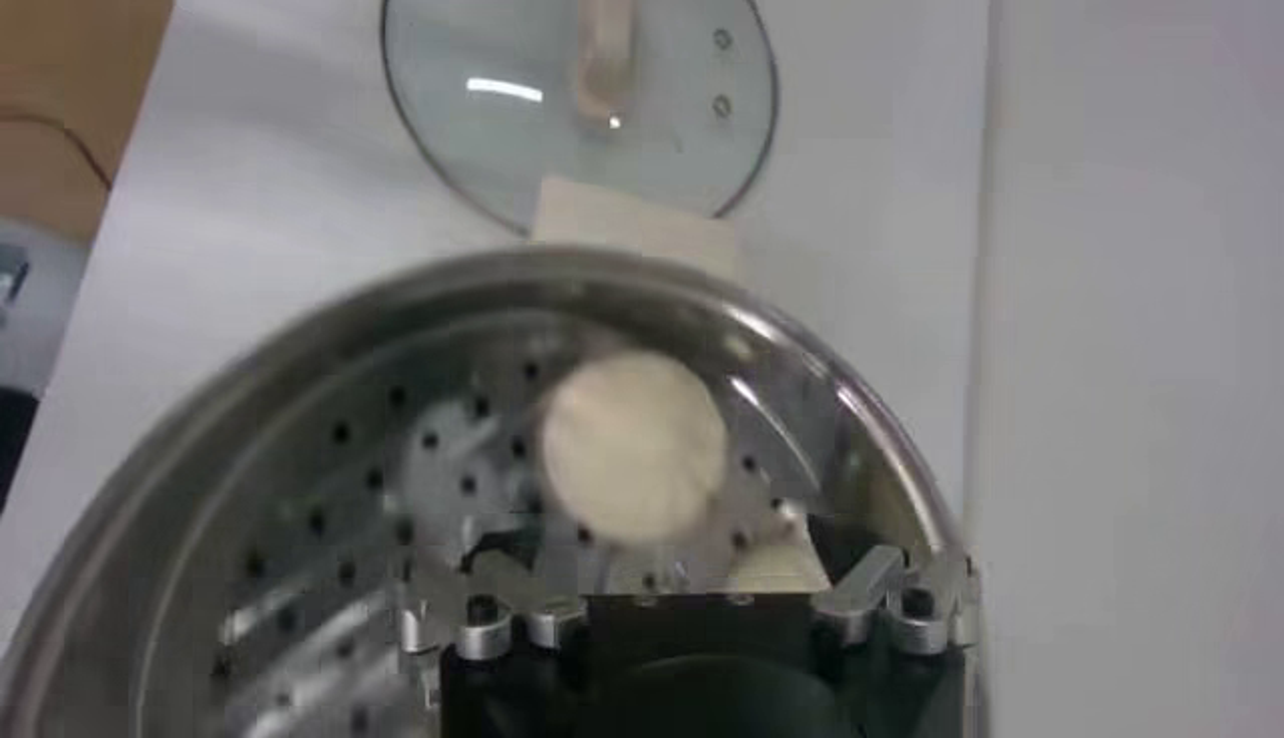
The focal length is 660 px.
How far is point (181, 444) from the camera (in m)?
0.190
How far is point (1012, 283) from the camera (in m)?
0.535
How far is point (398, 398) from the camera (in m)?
0.265
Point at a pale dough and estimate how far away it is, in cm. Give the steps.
Pixel: (634, 430)
Edges: (605, 360), (665, 539)
Apparent span = √((665 - 605)² + (539 - 360)²) = 189 px
Actual span ≈ 7.6 cm
Distance = focal length · actual span / apparent span = 660 · 7.6 / 189 = 26.5 cm
